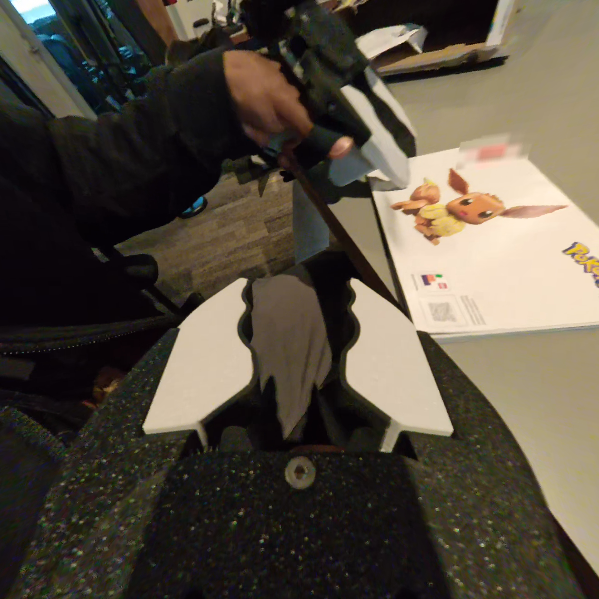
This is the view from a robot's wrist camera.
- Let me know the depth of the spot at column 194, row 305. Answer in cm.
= 48.3
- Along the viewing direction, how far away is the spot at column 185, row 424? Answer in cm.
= 6.2
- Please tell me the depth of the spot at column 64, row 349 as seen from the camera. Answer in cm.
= 18.1
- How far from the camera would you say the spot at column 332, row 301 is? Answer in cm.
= 35.6
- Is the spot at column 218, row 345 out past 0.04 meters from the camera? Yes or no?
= Yes.
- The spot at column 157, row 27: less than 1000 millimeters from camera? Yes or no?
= No.
